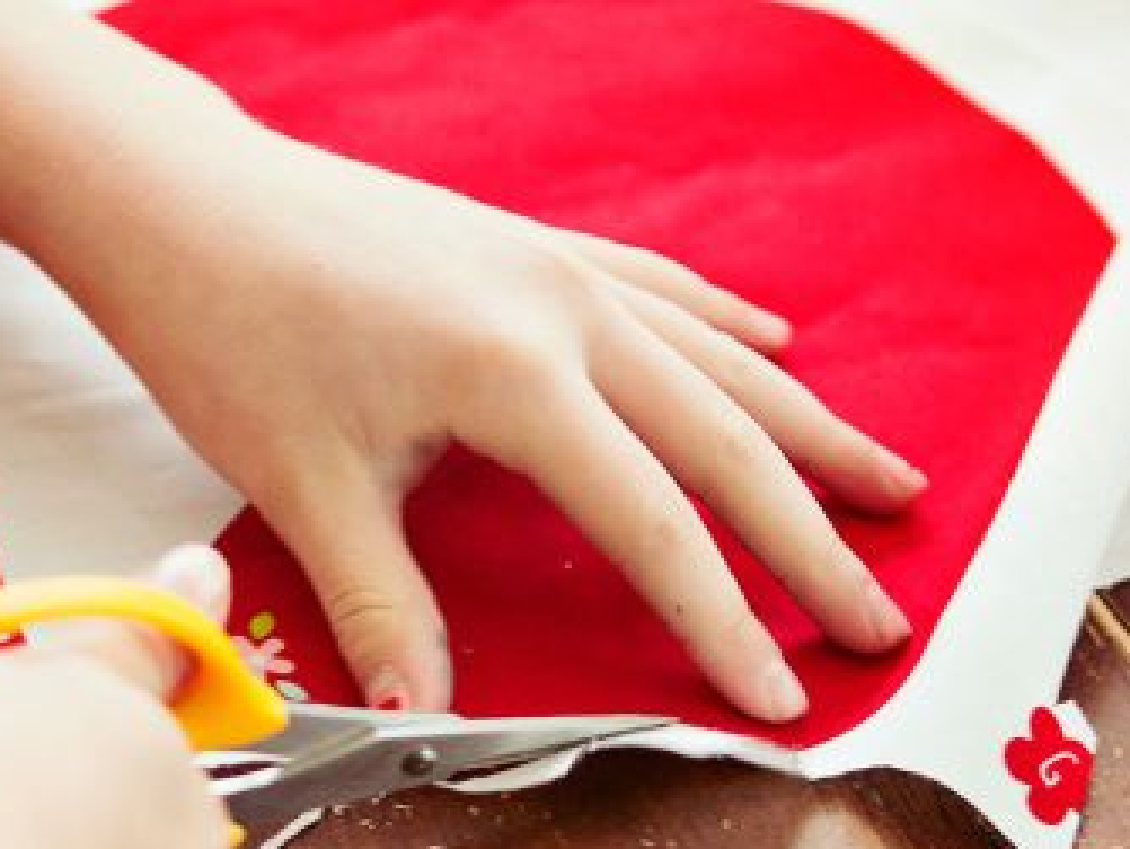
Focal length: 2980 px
### Farther one, the scissor blade near (404, 759) or point (1074, 224)? Tell me briefly.
Point (1074, 224) is the more distant one.

### How far from the camera would you say the scissors is? No need to be exact. Tell me briefly.
Estimated at 21 in.

### From this vantage point, how far off is the orange scissor handle near (177, 620)? No need to be exact. Tell me briefly.
That's 21 in.

### Which has the larger depth value, point (353, 336) or point (992, 133)? Tell me briefly.
The farther one is point (992, 133).

### Need depth of point (932, 803) from the camera. No need to be exact. Tell me briefly.
It's 23 in away.

### Estimate, in the real 3D scene, the distance from the scissor blade near (404, 759) to the orange scissor handle near (177, 620). No need to be exact. Tell me briefly.
About 2 in, straight-line.

